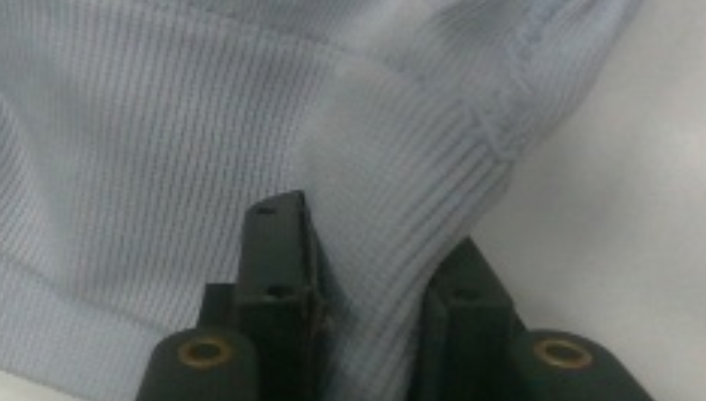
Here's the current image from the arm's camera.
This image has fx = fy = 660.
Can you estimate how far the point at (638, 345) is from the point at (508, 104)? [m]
They're about 0.061 m apart.
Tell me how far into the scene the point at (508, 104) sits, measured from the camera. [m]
Depth: 0.085 m.
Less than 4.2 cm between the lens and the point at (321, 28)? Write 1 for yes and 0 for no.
0
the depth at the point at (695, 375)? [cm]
Approximately 11.9 cm.
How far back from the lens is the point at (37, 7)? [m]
It's roughly 0.092 m from the lens.
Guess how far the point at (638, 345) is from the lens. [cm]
Somewhere near 12.2 cm.
